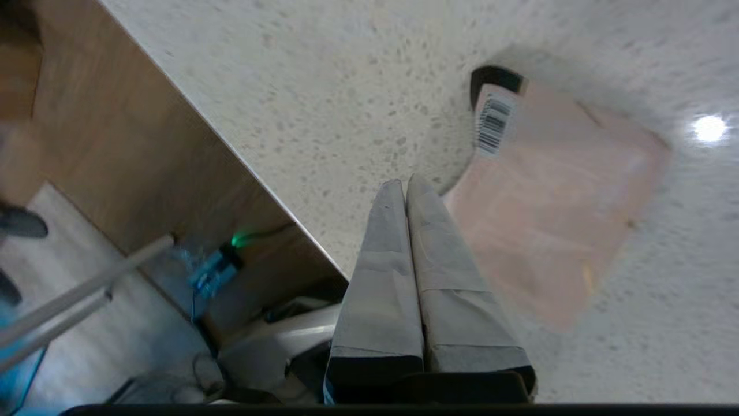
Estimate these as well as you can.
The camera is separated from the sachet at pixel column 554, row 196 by 6.7 inches.
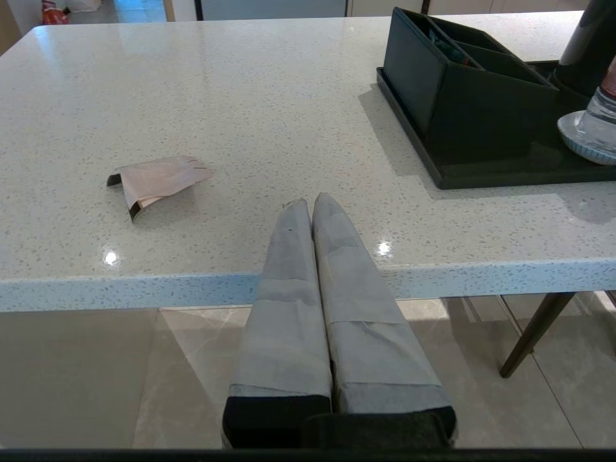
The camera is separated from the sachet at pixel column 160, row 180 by 13.8 inches.
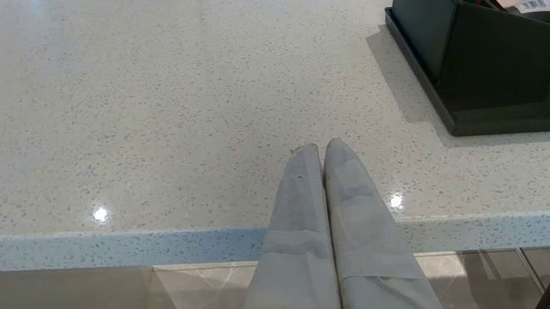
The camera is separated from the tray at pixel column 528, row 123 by 15.1 inches.
